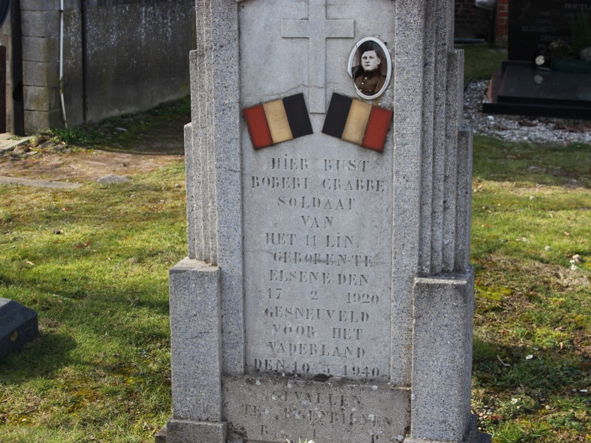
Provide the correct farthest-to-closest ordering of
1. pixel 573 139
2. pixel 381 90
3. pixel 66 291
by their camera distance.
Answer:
pixel 573 139, pixel 66 291, pixel 381 90

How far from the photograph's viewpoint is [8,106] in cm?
1139

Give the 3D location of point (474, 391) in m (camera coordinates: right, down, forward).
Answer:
(0.99, 0.94, 4.79)

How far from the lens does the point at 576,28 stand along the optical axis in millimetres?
13853

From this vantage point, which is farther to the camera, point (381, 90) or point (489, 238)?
point (489, 238)

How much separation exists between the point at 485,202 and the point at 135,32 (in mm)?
6895

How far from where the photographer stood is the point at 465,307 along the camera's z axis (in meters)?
3.83

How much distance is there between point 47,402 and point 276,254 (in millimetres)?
1587

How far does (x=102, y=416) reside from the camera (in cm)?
452

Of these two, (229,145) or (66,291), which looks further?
(66,291)

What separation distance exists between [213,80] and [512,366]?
97.0 inches

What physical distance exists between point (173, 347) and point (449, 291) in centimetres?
136

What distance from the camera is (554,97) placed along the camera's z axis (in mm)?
12127

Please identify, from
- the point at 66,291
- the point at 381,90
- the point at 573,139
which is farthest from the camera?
the point at 573,139

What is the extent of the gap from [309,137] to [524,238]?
367cm

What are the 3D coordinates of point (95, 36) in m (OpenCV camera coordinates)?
(-2.75, -2.55, 11.94)

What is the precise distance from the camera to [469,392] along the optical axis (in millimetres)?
4136

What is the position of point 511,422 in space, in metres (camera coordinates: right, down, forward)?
(1.11, 1.03, 4.45)

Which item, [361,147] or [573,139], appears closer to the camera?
[361,147]

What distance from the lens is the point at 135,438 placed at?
14.3 ft

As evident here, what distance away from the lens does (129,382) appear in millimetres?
4897

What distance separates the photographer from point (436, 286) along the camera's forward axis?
382cm

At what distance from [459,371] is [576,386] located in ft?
4.03
